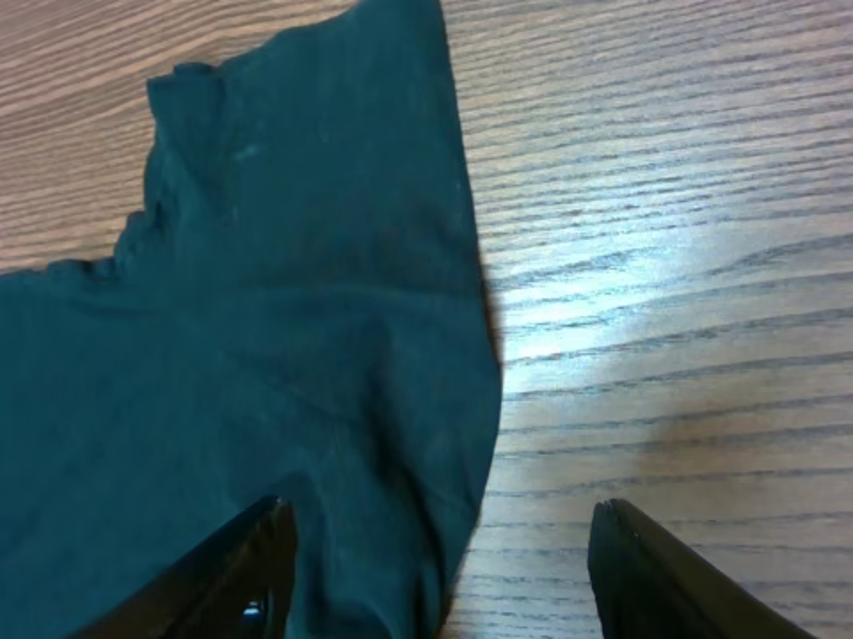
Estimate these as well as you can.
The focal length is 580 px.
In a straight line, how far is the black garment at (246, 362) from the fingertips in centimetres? About 15 cm.
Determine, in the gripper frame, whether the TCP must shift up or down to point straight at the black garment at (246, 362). Down.
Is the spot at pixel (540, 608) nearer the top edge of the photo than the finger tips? No.
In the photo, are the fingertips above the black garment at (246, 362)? No.
